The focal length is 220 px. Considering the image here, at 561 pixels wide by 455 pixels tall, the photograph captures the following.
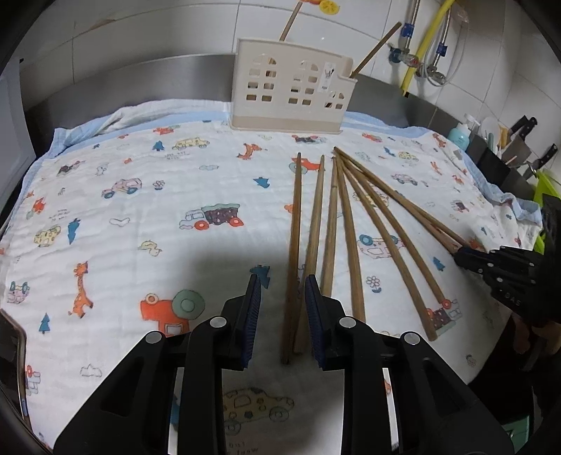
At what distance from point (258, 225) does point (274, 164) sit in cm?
9.9

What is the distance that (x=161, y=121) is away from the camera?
288 millimetres

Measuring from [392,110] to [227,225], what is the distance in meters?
0.56

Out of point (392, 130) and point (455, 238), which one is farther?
point (392, 130)

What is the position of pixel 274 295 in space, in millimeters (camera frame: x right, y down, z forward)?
(-6, 47, 141)

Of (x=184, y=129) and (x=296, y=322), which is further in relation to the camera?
(x=184, y=129)

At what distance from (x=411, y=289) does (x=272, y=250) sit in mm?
126

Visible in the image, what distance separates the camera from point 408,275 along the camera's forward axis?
0.17m

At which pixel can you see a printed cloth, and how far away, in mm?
[140,209], 167 mm

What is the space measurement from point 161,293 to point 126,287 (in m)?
0.03

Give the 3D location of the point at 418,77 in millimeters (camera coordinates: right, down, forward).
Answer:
(398, -437, 423)

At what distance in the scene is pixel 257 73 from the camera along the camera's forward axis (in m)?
0.24

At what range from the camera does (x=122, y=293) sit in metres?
0.12

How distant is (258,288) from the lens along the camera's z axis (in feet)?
0.39

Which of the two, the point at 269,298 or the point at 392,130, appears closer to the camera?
the point at 269,298

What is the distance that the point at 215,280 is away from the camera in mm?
141

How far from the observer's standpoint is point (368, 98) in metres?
0.43

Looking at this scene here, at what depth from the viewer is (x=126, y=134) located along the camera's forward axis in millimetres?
258

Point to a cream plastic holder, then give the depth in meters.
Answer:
(292, 87), 0.264 meters
